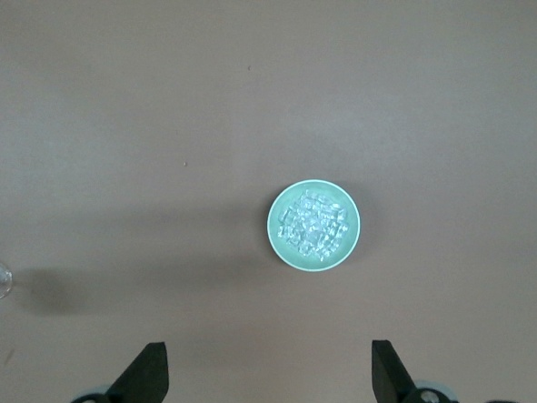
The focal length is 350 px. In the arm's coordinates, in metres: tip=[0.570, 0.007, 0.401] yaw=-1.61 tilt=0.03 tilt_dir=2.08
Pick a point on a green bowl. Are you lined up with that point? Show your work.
Green bowl: at (336, 195)
Spot straight below the gripper: (289, 226)
Offset right in the picture ≈ 0.072 m
Offset up in the picture ≈ 0.048 m
Picture right, in the arm's axes = (cos(yaw), sin(yaw)) = (cos(-1.61), sin(-1.61)) = (-0.039, -0.999)
Picture up, in the arm's axes = (-sin(yaw), cos(yaw)) = (0.999, -0.039)
Move = offset right · picture right + offset up · picture up = 0.072 · (-0.039, -0.999) + 0.048 · (0.999, -0.039) = (0.045, -0.074) m
New position = tip + move = (0.570, 0.007) + (0.045, -0.074) = (0.615, -0.067) m
Distance to move = √(0.045² + (-0.074)²) = 0.087 m
Lined up (within 0.02 m)? 0.087 ≥ 0.02, so no
